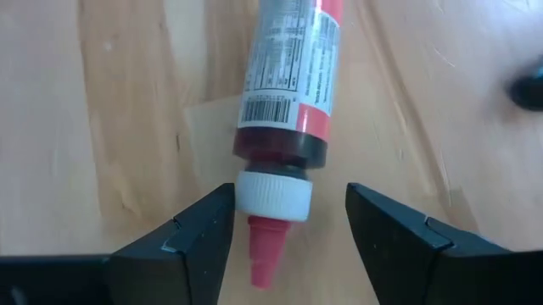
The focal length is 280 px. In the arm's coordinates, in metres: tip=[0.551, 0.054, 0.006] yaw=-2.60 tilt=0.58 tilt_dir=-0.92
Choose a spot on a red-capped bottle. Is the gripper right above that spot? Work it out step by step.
Red-capped bottle: pixel (285, 110)
Spot straight below the gripper: (297, 199)
Gap right in the image ≈ -0.004 m
Gap up in the image ≈ 0.027 m
Image right, in the arm's axes = (cos(yaw), sin(yaw)) = (cos(-2.60), sin(-2.60)) = (-0.857, -0.516)
Image up, in the arm's axes = (-sin(yaw), cos(yaw)) = (0.516, -0.857)
Move = gap right × image right + gap up × image up = -0.004 × (-0.857, -0.516) + 0.027 × (0.516, -0.857) = (0.017, -0.021) m
New position = tip + move = (0.551, 0.054) + (0.017, -0.021) = (0.568, 0.033) m
Length of the move = √(0.017² + (-0.021)²) = 0.027 m
Lined up (within 0.02 m)? 0.027 ≥ 0.02, so no
